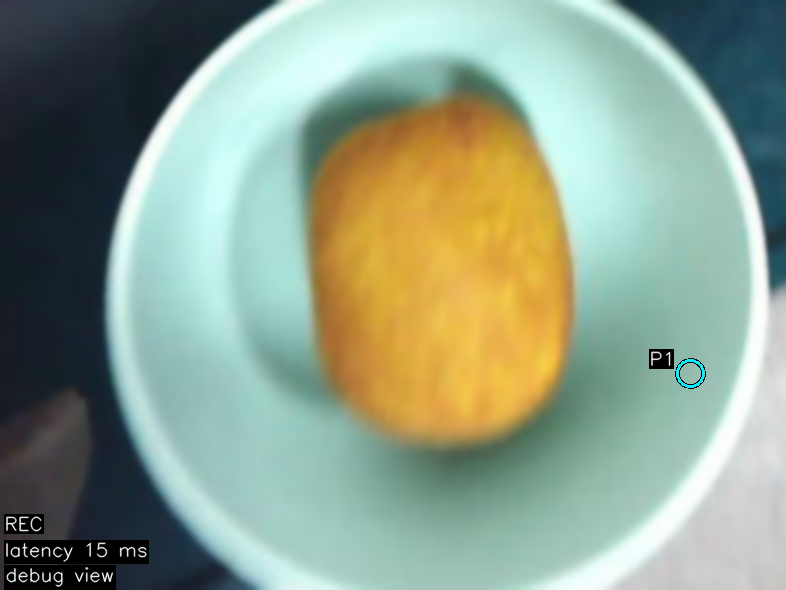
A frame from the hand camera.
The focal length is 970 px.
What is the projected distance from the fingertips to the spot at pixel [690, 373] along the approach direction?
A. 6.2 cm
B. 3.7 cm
A. 6.2 cm

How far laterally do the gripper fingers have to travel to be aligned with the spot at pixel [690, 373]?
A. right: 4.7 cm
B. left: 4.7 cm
A. right: 4.7 cm

